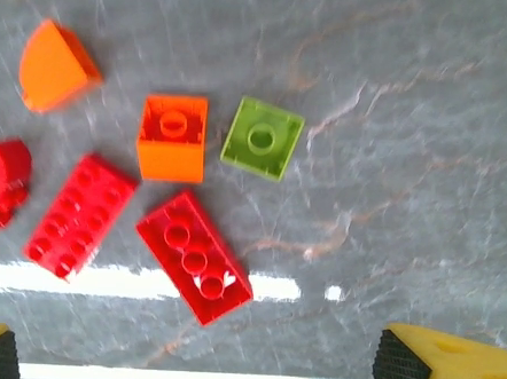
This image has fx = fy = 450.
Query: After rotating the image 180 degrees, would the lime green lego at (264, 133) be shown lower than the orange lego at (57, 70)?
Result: no
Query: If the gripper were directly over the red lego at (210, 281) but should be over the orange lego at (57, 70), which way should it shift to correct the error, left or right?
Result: left
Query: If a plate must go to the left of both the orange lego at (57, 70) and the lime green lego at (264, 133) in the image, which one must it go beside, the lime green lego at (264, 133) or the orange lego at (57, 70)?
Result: the orange lego
